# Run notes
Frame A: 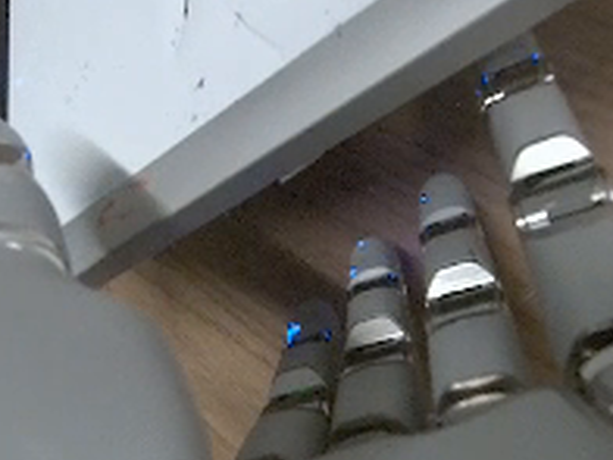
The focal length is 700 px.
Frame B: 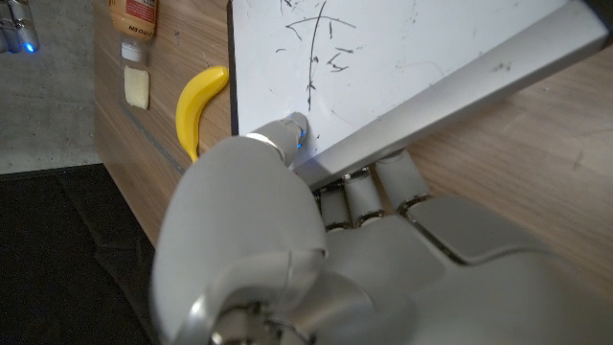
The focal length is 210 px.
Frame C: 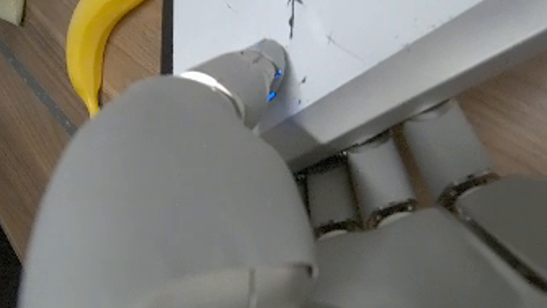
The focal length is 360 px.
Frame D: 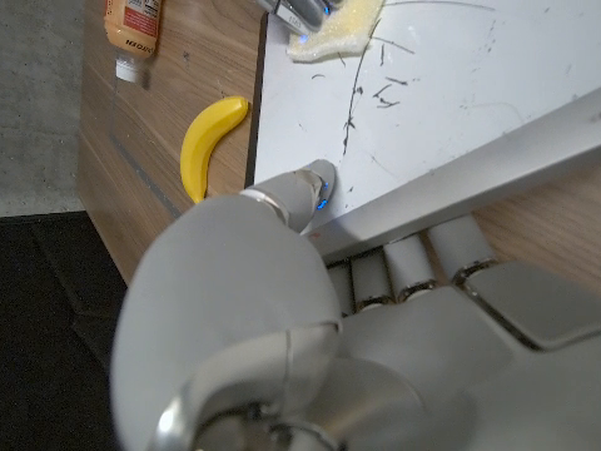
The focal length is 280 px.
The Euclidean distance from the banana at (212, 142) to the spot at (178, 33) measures 7.6 inches.
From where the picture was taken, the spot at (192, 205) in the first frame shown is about 6.1 inches away.
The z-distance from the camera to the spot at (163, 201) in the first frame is 6.2 inches.
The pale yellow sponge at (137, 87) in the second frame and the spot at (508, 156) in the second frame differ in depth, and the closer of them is the spot at (508, 156) in the second frame.
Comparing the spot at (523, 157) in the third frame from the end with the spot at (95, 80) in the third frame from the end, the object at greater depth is the spot at (95, 80) in the third frame from the end.
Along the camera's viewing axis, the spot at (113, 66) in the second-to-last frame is 14.8 inches out.
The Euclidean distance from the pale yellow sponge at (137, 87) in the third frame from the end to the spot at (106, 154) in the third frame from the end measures 15.7 inches.
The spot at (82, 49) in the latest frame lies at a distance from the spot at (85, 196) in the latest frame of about 13.3 inches.
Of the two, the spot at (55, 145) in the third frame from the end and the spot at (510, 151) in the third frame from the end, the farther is the spot at (55, 145) in the third frame from the end.
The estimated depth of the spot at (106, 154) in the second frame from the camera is 28.2 inches.
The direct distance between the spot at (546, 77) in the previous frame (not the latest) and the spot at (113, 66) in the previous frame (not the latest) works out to 14.3 inches.
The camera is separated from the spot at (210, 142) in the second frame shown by 14.1 inches.
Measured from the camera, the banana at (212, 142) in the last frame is 14.9 inches away.
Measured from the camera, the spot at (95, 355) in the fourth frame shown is 21.3 inches away.
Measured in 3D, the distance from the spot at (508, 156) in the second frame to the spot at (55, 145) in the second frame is 44.0 inches.
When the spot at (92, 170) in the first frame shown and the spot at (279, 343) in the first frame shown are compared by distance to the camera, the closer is the spot at (92, 170) in the first frame shown.
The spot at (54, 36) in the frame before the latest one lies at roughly 17.7 inches from the camera.
